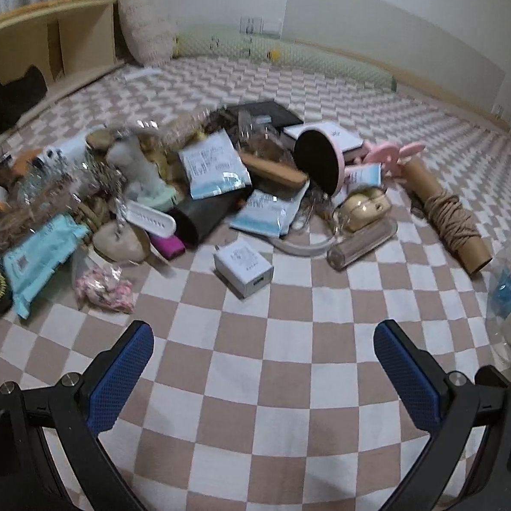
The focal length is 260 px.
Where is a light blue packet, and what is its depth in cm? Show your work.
Position in the image: (215, 168)
Opposite edges: (186, 172), (239, 157)
Apparent span = sqrt((239 - 186)**2 + (172 - 157)**2) = 55 px
True span ~ 6.3 cm
Depth = focal length * true span / apparent span = 260 * 6.3 / 55 = 29.8 cm
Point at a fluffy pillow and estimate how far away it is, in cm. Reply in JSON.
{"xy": [150, 42], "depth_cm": 63.8}
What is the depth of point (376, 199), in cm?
29.4
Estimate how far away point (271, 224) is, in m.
0.285
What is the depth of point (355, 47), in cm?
80.9
